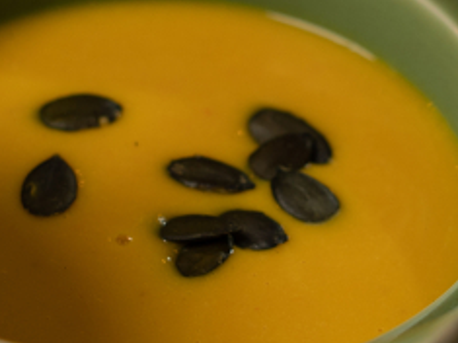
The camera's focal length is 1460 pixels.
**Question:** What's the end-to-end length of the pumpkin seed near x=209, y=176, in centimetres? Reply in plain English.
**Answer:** Probably 1.4 centimeters.

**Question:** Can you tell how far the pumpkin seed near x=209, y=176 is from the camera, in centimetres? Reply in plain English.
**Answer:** Looks like 22.9 centimeters.

